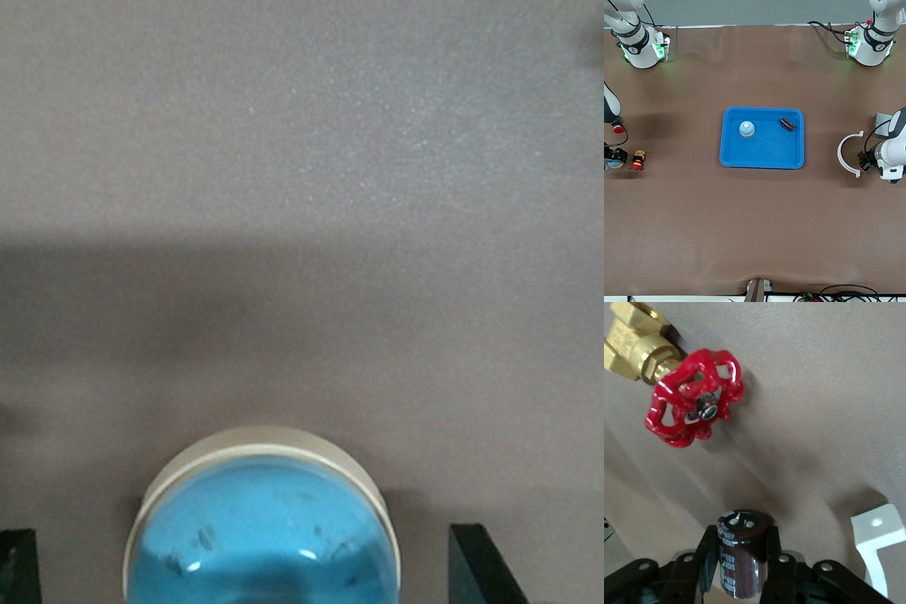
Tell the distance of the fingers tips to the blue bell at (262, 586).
approximately 0.032m
